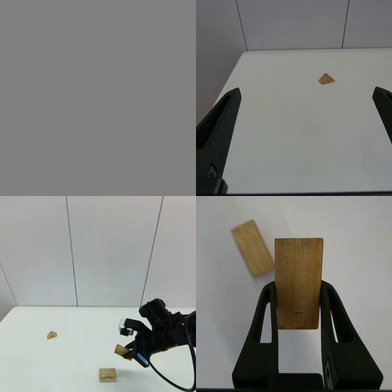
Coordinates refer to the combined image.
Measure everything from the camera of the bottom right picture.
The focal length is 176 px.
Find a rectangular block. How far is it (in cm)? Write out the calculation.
Location: (298, 283)
Edges: (298, 238), (298, 329)
Span in pixels = 329 - 238 = 91 px
Real span: about 6.6 cm
Distance from the camera = focal length * real span / span in pixels = 176 * 6.6 / 91 = 12.8 cm
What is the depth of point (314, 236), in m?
0.254
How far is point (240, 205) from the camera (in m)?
0.248
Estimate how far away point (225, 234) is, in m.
0.250
